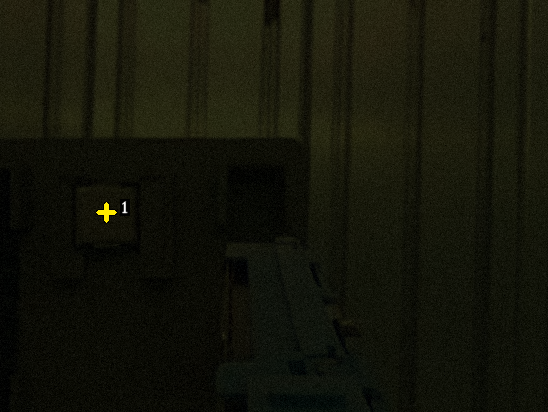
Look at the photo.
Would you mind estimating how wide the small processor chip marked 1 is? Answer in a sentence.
The real width of the small processor chip marked 1 is roughly 3.3 centimetres.
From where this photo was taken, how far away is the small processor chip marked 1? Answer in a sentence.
The distance between the lens and the small processor chip marked 1 is 45.4 centimetres.
